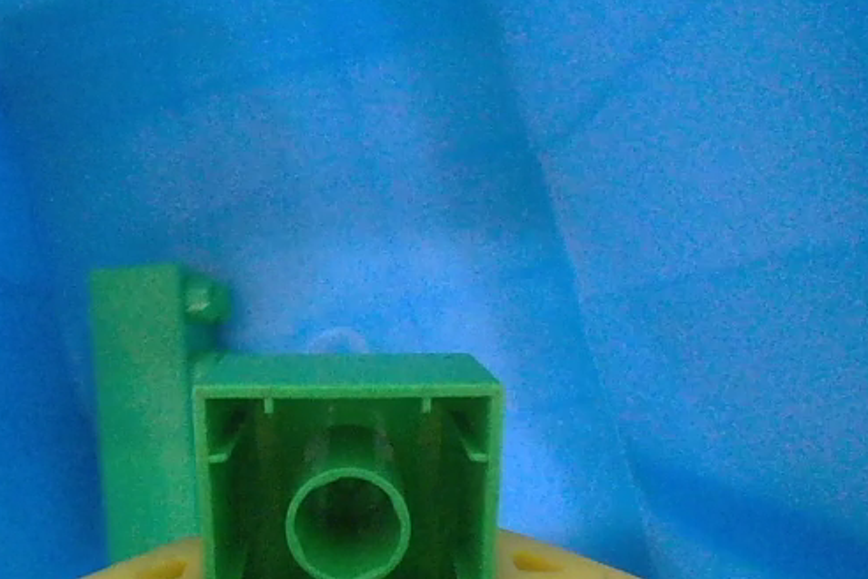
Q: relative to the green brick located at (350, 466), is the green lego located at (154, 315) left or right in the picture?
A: left
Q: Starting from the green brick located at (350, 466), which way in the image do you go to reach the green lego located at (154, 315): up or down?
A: up
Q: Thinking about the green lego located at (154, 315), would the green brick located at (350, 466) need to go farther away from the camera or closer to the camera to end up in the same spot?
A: farther
